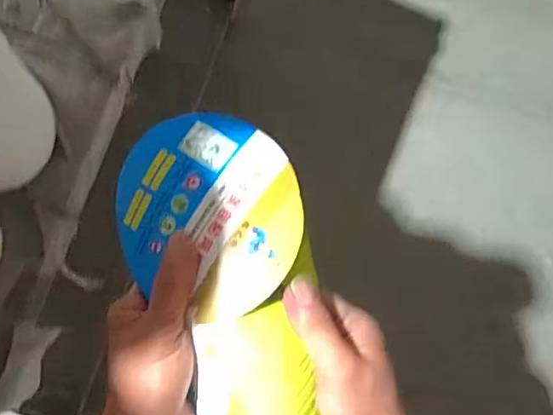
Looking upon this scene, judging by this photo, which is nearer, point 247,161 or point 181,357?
point 181,357

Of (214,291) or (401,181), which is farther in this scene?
(401,181)

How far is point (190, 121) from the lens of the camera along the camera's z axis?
0.318 meters

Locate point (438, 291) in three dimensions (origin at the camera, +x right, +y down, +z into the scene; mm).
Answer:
(375, 206, 1245)

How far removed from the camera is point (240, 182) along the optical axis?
0.300m

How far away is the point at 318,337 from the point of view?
27.6cm

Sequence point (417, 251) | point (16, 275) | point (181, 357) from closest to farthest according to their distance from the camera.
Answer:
point (181, 357), point (16, 275), point (417, 251)

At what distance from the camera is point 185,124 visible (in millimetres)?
317

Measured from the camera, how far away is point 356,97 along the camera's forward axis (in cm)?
144.1

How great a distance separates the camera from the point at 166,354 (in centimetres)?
27.1

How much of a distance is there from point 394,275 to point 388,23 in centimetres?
58.6

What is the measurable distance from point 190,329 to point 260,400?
5.6cm

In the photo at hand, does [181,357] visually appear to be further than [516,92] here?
No

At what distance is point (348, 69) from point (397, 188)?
0.350 metres

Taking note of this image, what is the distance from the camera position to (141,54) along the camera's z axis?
1.956ft

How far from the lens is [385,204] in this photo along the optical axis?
4.327 feet

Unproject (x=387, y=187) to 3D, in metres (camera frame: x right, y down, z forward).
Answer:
(0.262, -0.036, 1.322)

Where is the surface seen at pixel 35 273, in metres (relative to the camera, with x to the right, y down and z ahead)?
(-0.250, 0.070, 0.516)

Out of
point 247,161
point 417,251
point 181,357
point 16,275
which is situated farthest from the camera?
point 417,251

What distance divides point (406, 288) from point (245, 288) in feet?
3.477

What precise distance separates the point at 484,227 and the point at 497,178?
0.414 feet

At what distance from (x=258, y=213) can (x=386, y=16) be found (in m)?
1.160

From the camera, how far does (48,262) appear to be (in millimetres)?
531
